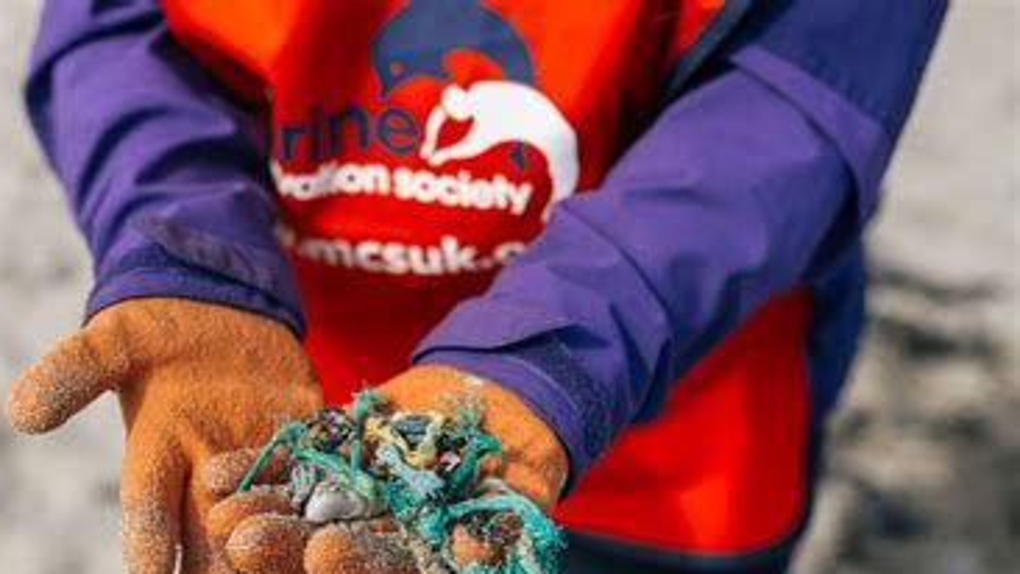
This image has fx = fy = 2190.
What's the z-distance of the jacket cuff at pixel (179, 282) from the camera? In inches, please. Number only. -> 43.4
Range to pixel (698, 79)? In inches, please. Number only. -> 43.7
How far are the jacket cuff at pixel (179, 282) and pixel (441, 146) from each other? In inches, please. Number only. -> 6.3
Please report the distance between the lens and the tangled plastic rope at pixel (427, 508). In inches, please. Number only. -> 39.0
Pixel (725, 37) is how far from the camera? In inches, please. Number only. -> 42.4
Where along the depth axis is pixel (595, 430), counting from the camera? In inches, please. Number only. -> 41.2
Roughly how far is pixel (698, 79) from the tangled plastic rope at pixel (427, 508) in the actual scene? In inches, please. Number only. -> 11.0
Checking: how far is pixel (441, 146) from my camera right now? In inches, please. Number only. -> 45.4
